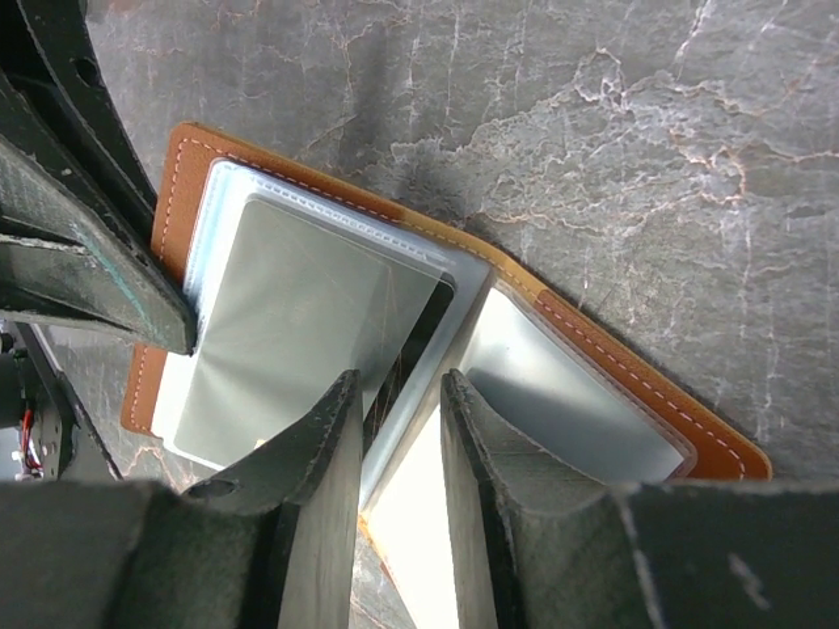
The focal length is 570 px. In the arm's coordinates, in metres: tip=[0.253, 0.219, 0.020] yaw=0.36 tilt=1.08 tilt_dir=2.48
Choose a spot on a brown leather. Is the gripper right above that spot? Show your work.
Brown leather: pixel (732, 459)
Where the gripper would land: (421, 376)
Offset right in the picture ≈ 0.076 m
Offset up in the picture ≈ -0.009 m
Picture right, in the arm's axes = (cos(yaw), sin(yaw)) = (cos(0.36), sin(0.36)) = (0.936, 0.352)
Picture up, in the arm's axes = (-sin(yaw), cos(yaw)) = (-0.352, 0.936)
Move = offset right × picture right + offset up × picture up = 0.076 × (0.936, 0.352) + (-0.009) × (-0.352, 0.936) = (0.074, 0.018) m
Goal = tip + move = (0.253, 0.219) + (0.074, 0.018) = (0.327, 0.237) m
Distance to move = √(0.074² + 0.018²) = 0.076 m
Lined up (within 0.02 m)? 0.076 ≥ 0.02, so no
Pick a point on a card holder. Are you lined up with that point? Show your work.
Card holder: pixel (574, 376)
Where the gripper would land: (421, 376)
Offset right in the picture ≈ 0.043 m
Offset up in the picture ≈ 0.004 m
Picture right, in the arm's axes = (cos(yaw), sin(yaw)) = (cos(0.36), sin(0.36)) = (0.936, 0.352)
Picture up, in the arm's axes = (-sin(yaw), cos(yaw)) = (-0.352, 0.936)
Move = offset right × picture right + offset up × picture up = 0.043 × (0.936, 0.352) + 0.004 × (-0.352, 0.936) = (0.039, 0.019) m
Goal = tip + move = (0.253, 0.219) + (0.039, 0.019) = (0.292, 0.238) m
Distance to move = √(0.039² + 0.019²) = 0.043 m
Lined up (within 0.02 m)? 0.043 ≥ 0.02, so no
